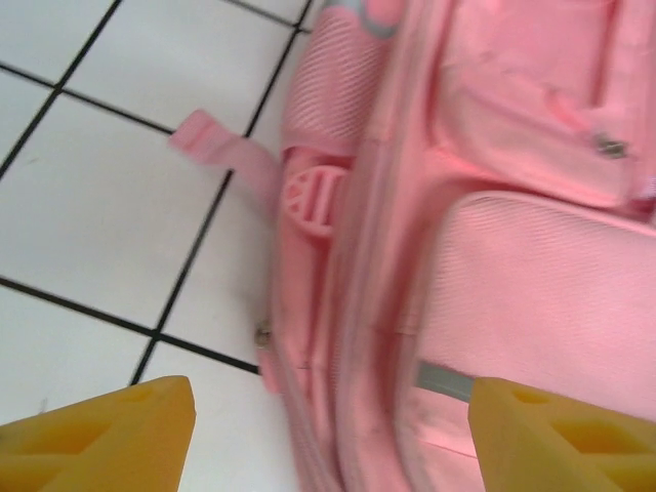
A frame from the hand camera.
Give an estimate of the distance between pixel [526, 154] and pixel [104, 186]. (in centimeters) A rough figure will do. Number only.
21
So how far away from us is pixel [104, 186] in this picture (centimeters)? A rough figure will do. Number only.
20
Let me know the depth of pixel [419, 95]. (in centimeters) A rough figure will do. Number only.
18
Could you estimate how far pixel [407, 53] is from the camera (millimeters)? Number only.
186
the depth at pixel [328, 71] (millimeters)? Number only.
193
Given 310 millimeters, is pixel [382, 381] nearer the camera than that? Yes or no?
Yes
